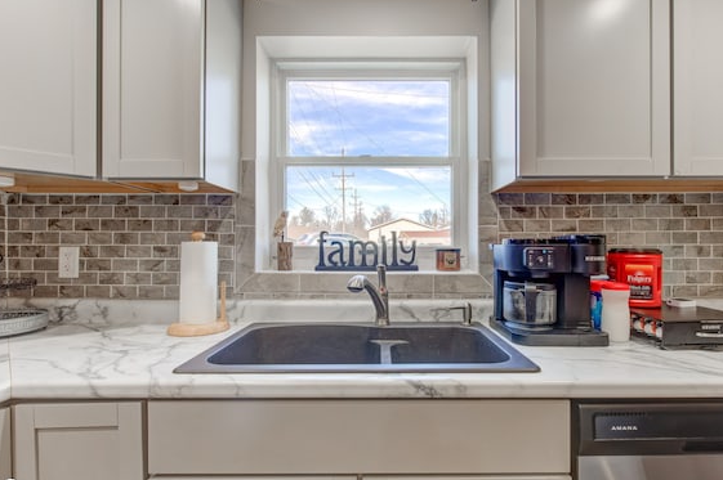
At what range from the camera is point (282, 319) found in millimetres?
1489

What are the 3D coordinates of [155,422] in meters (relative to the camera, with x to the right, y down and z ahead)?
(-0.47, 0.42, 0.88)

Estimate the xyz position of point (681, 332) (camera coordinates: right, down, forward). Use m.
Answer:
(0.94, 0.27, 1.06)

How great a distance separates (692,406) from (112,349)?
153 centimetres

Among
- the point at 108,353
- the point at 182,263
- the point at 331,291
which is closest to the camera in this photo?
the point at 108,353

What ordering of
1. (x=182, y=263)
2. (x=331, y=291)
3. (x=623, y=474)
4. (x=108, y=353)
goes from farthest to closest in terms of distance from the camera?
(x=331, y=291) > (x=182, y=263) > (x=108, y=353) > (x=623, y=474)

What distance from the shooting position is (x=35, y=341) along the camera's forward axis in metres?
1.23

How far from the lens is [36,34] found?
112 cm

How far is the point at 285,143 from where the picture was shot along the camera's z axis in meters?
1.80

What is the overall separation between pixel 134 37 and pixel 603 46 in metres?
1.51

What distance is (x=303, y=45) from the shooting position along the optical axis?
1.63 meters

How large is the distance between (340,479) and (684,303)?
1255 millimetres

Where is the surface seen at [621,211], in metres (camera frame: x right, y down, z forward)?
(1.07, -0.12, 1.48)

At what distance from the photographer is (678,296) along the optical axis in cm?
147

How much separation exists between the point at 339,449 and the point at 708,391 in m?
0.85

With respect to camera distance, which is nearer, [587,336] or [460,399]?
[460,399]

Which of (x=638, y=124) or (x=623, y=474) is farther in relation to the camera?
(x=638, y=124)

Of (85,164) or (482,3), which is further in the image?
(482,3)

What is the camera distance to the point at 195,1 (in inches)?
48.1

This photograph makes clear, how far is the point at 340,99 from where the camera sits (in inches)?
71.0

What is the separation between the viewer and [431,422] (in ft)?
2.81

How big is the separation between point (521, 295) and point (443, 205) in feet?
2.13

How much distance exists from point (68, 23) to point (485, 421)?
1622 millimetres
